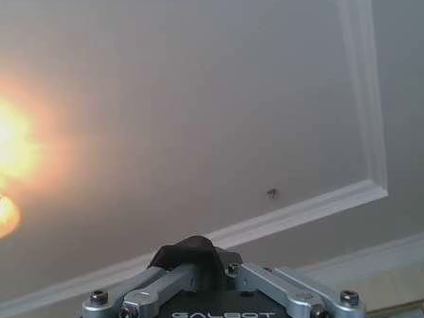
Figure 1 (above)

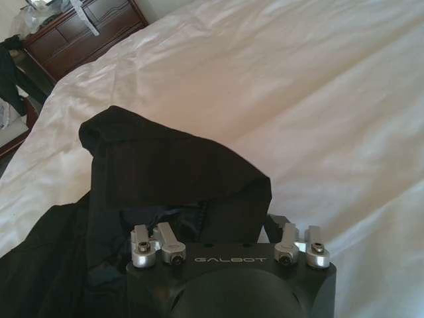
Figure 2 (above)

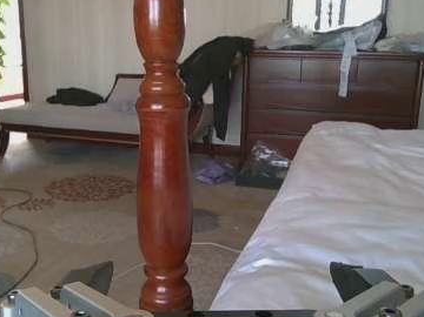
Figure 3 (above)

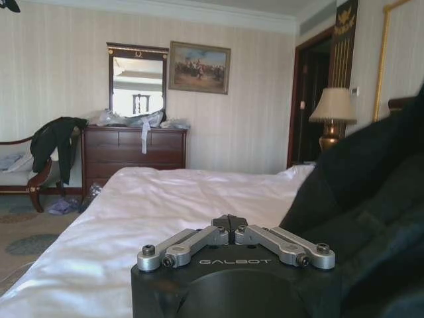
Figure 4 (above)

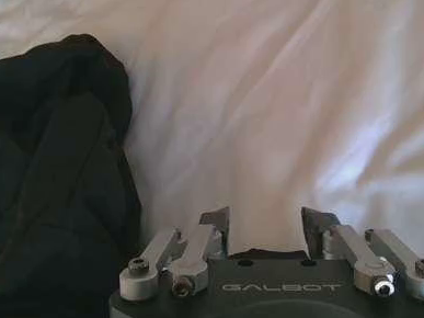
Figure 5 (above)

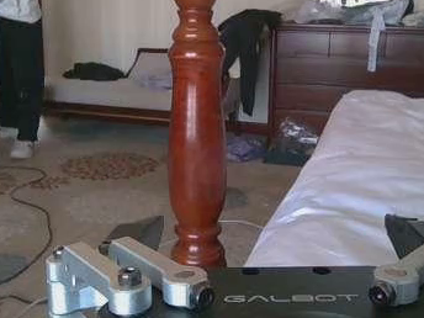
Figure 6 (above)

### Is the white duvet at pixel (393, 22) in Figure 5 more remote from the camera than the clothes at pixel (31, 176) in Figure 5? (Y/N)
N

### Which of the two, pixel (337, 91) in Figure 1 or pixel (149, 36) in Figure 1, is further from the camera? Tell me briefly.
Pixel (337, 91) in Figure 1.

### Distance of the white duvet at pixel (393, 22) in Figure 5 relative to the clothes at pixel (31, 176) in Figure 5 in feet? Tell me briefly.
It comes to 0.9 ft.

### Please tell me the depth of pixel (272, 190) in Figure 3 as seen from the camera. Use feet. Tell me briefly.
It's 10.0 ft away.

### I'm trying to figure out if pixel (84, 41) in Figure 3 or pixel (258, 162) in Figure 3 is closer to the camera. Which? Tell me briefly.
pixel (258, 162) in Figure 3

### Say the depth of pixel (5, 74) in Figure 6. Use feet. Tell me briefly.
That's 10.7 ft.

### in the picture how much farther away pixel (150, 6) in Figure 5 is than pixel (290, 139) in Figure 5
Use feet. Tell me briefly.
By about 0.7 ft.

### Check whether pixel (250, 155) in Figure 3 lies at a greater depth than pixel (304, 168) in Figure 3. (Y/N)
Y

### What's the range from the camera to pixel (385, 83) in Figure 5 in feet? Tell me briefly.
Roughly 0.8 ft from the viewpoint.

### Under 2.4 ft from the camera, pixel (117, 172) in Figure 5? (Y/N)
Y

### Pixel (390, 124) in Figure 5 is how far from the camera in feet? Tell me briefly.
About 0.8 ft from the camera.

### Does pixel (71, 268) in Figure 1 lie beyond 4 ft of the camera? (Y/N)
Y

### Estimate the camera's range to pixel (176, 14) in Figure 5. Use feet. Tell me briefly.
I'd say 1.5 ft.

